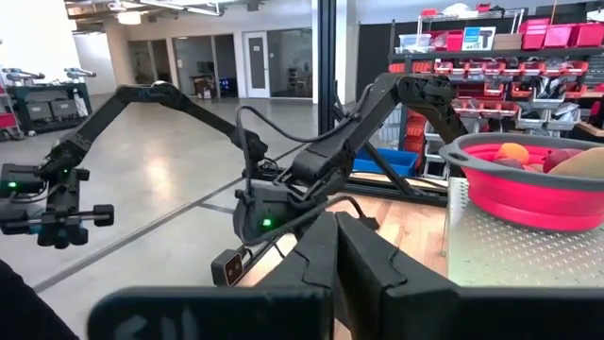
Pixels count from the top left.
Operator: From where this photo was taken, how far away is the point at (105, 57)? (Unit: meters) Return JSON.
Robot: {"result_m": 5.01}
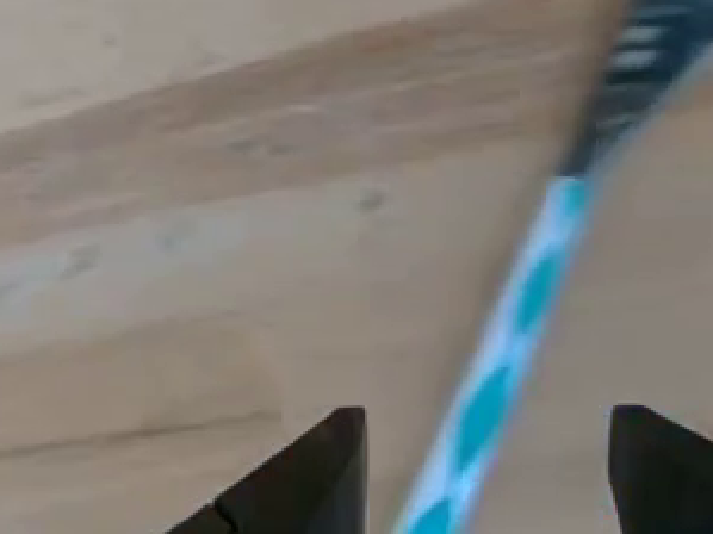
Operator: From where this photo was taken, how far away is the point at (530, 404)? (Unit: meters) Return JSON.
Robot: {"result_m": 0.16}
